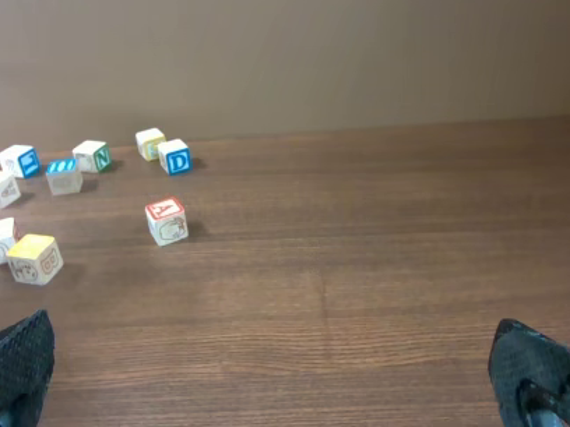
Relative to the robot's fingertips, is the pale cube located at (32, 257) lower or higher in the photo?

Higher.

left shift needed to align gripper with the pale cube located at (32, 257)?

Yep.

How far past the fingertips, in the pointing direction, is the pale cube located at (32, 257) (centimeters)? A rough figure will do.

Around 24 centimeters.

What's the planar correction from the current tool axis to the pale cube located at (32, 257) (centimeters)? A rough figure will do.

Left by 20 centimeters and down by 15 centimeters.

